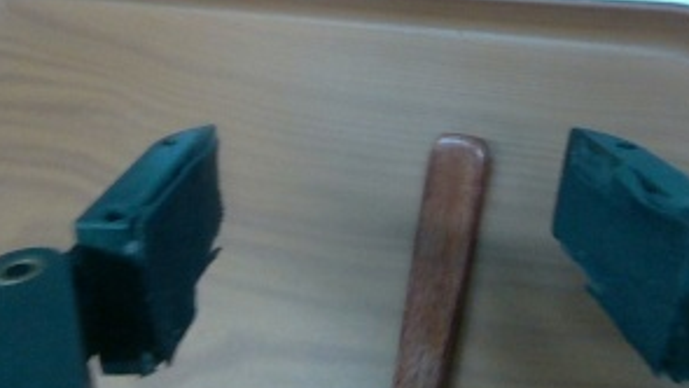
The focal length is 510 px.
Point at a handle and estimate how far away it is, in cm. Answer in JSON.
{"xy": [440, 267], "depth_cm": 13.8}
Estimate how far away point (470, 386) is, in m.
0.12
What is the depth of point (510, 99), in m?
0.15
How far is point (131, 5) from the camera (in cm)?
23.4
